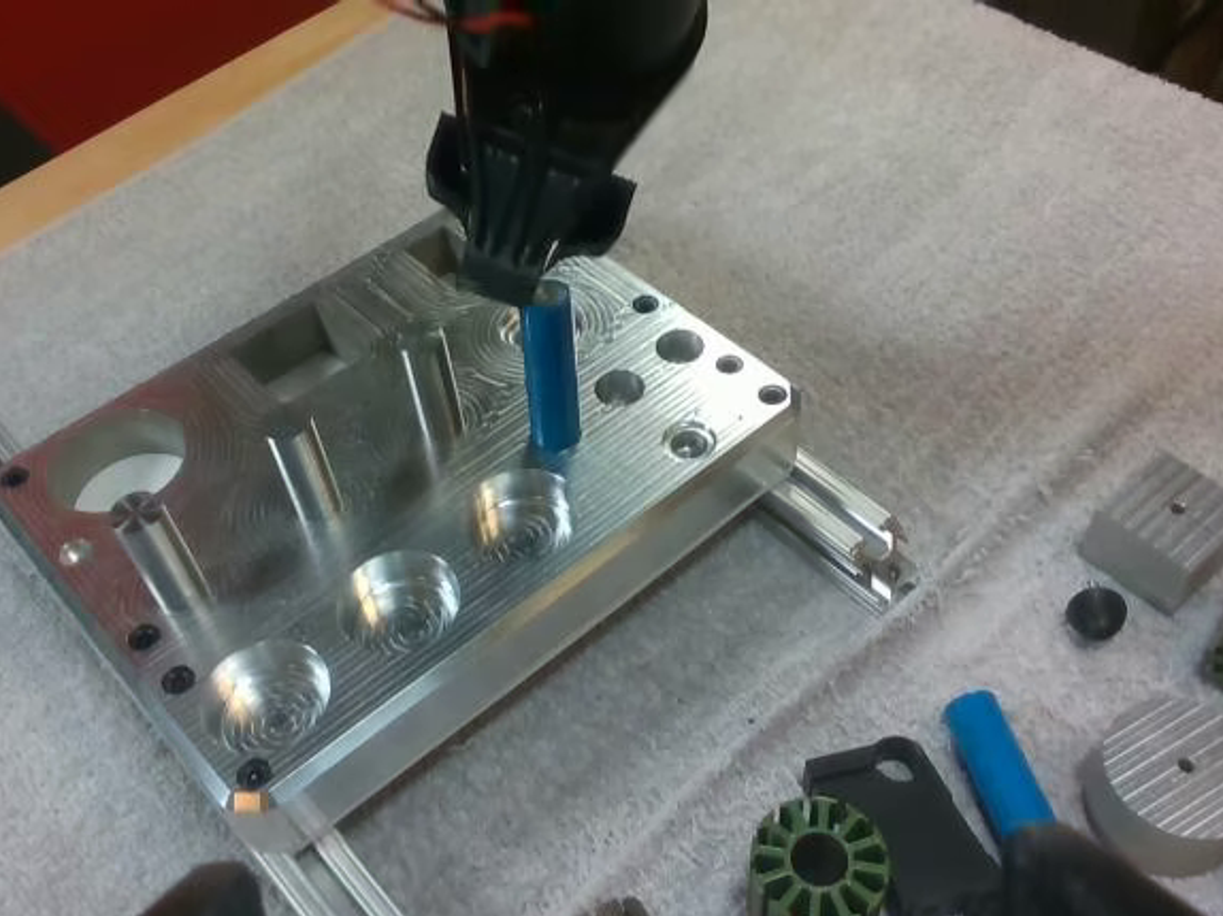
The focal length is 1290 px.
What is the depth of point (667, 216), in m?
0.60
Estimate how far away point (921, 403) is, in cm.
51.9
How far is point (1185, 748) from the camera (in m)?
0.40
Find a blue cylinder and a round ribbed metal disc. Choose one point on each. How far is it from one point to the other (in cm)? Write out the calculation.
Blue cylinder: at (546, 320), depth ≈ 40.8 cm
Round ribbed metal disc: at (1162, 778), depth ≈ 39.0 cm
Difference in the image plane ≈ 23.1 cm
Depth difference = 40.8 - 39.0 = 1.8 cm
Distance = sqrt(difference in the image plane^2 + depth difference^2) = sqrt(23.1^2 + 1.8^2) = 23.2 cm
